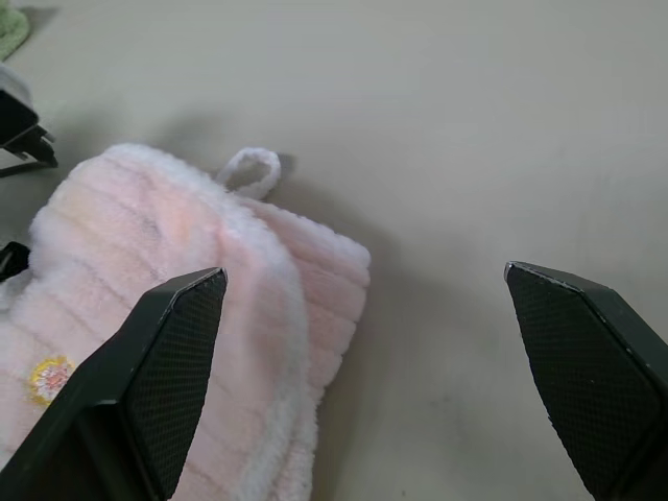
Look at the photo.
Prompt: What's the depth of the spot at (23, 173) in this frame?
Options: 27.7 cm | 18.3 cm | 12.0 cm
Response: 27.7 cm

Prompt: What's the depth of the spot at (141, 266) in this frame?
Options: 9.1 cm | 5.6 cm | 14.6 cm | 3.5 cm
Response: 14.6 cm

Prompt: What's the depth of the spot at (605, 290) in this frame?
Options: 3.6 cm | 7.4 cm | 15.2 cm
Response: 7.4 cm

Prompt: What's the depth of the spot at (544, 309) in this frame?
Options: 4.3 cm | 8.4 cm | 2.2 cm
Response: 8.4 cm

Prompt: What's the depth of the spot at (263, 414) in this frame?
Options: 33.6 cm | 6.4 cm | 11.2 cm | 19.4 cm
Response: 11.2 cm

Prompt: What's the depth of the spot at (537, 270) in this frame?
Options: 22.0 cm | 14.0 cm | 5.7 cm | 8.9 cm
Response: 8.9 cm

